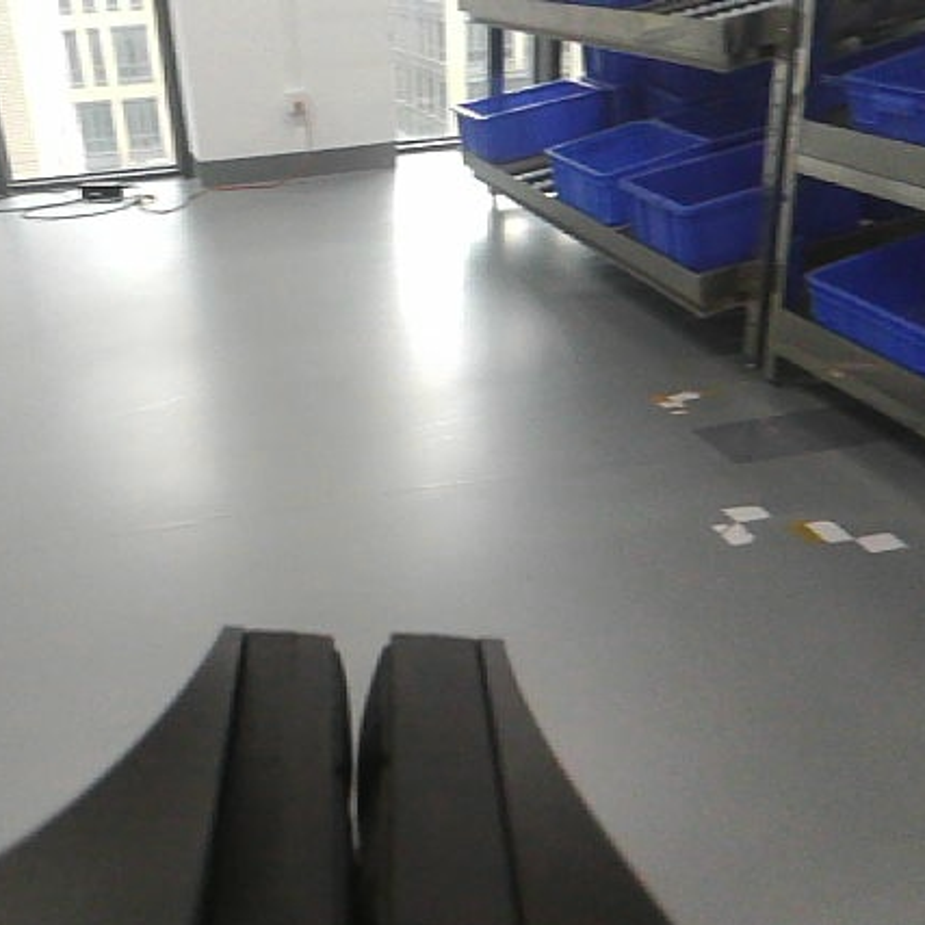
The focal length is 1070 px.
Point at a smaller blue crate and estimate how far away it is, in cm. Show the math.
Location: (629, 141)
Endpoints: (560, 195), (702, 148)
Apparent size = √((702 - 560)² + (195 - 148)²) = 150 px
Actual size ≈ 42.6 cm
Distance = focal length · actual size / apparent size = 1070 · 42.6 / 150 = 303.9 cm
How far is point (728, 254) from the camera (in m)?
2.485
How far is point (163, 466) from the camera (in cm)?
225.0
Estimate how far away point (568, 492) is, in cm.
204.5
